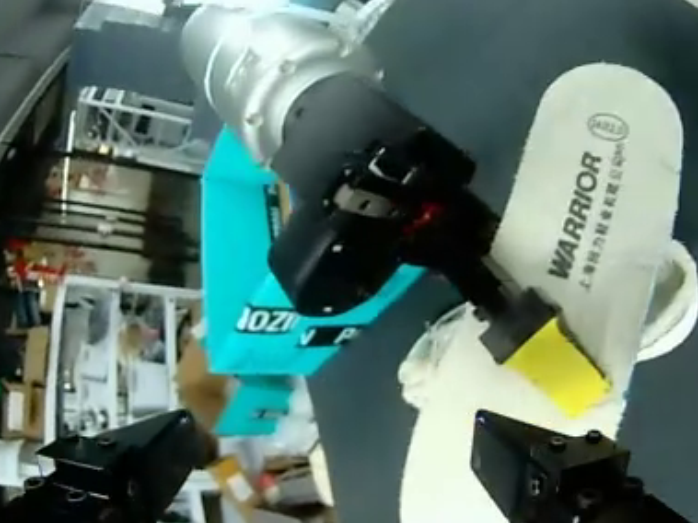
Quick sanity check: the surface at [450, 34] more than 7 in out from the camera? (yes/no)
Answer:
yes
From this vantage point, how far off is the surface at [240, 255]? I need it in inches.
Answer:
24.9 in
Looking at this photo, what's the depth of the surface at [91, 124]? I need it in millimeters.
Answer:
3261 mm
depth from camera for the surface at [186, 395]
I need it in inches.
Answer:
62.5 in
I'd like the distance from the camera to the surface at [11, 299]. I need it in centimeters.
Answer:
174.7 cm
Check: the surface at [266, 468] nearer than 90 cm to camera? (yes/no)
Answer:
no
